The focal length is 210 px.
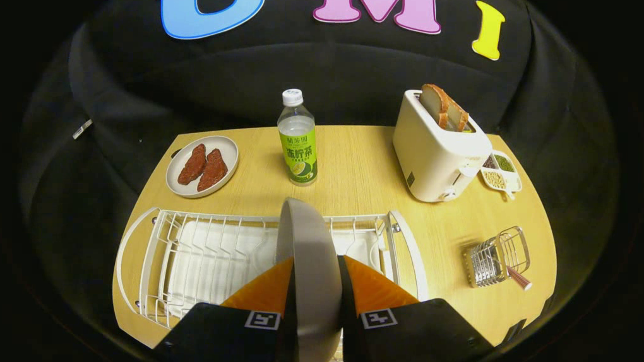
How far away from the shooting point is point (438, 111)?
0.29 metres

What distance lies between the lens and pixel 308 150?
33.1 centimetres

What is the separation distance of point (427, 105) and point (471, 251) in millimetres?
321

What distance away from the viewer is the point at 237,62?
0.39m

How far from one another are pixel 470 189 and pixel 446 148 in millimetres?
227

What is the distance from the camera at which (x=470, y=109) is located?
23.03 inches

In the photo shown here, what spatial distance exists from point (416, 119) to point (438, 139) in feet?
0.27

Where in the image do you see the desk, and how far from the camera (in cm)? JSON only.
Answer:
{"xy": [365, 174], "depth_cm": 43.4}

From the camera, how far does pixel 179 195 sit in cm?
36.5

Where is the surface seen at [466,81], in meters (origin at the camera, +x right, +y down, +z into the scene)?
(0.482, -0.374, 0.481)

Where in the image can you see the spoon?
[518, 278]

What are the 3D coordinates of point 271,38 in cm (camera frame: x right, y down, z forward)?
(-11.6, -37.6, 35.4)

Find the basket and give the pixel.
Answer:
[488,262]

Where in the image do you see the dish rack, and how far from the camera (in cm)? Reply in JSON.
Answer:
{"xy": [189, 256], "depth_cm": 29.8}

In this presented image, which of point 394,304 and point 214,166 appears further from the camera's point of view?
point 214,166

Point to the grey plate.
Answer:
(309, 268)

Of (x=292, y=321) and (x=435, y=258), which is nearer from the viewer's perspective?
(x=292, y=321)

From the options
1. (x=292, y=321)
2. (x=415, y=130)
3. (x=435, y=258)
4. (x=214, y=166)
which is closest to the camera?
(x=292, y=321)

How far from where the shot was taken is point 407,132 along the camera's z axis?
0.39 metres

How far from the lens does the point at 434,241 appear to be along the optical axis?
32.5cm

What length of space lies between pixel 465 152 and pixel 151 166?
3.255 feet

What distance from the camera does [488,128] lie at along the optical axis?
68.1cm
